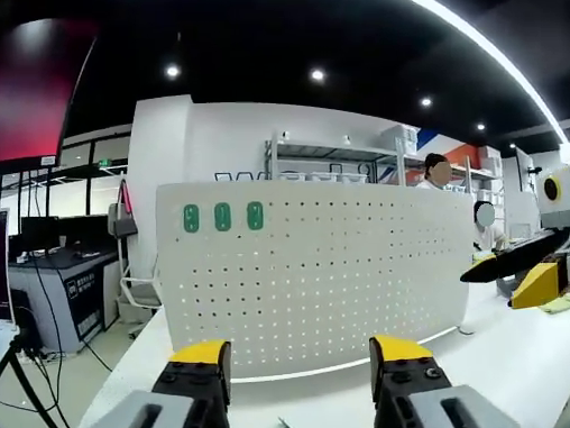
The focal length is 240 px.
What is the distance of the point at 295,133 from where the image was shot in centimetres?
292.2

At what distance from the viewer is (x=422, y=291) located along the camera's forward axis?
0.441 metres

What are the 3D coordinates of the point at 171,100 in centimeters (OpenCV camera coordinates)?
(-135.8, -136.2, 235.7)

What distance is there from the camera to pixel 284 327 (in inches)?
15.09

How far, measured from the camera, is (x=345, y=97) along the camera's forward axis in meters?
2.960

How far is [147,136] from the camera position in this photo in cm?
229.5

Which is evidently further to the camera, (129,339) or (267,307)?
(129,339)

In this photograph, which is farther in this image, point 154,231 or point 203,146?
point 203,146

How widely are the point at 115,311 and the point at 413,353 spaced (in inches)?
107.56

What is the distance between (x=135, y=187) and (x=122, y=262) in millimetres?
838

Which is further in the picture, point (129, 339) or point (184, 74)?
point (184, 74)

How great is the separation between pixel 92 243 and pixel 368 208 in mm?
3192

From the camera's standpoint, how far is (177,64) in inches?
89.62

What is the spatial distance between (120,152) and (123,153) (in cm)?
7.3

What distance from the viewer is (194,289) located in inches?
14.06

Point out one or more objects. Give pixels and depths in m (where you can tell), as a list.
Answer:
- white table (492, 371)
- tripod (26, 388)
- white perforated mounting plate (312, 275): 0.394 m
- person (435, 171)

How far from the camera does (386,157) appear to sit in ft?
8.876

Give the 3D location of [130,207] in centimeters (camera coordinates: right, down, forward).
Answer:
(-168.6, -10.0, 219.5)
